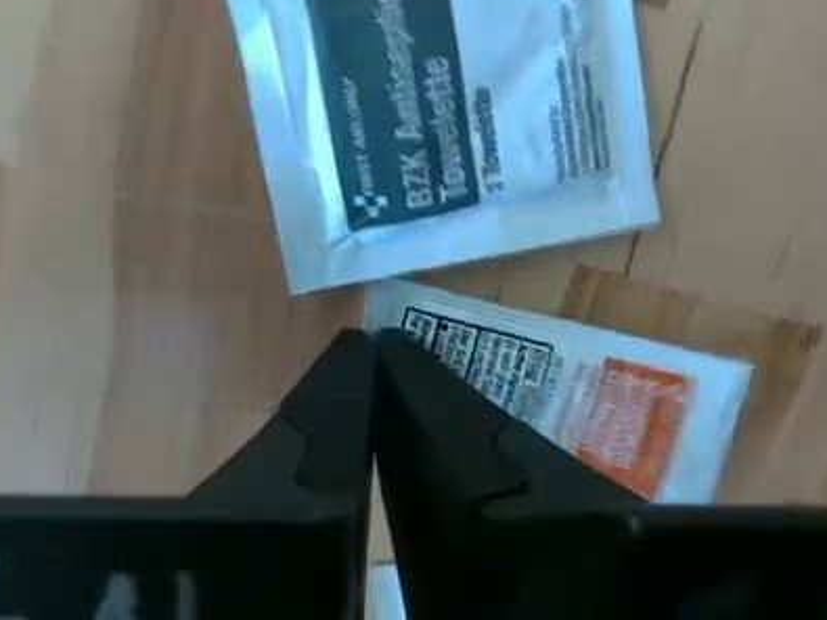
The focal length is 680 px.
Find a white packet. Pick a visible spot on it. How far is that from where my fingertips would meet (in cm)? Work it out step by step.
Where the fingertips would meet: at (382, 369), depth ~ 11.0 cm
White packet: at (432, 13), depth ~ 9.9 cm
Forward = object depth - fingertip depth = 9.9 - 11.0 = -1.1 cm
Right of the fingertips ~ 0.6 cm
Down from the fingertips ~ -5.4 cm
Distance = sqrt(forward**2 + right**2 + down**2) = sqrt((-1.1)**2 + 0.6**2 + (-5.4)**2) = 5.5 cm
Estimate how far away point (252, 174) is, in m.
0.104
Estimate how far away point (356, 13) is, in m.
0.098
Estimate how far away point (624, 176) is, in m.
0.104
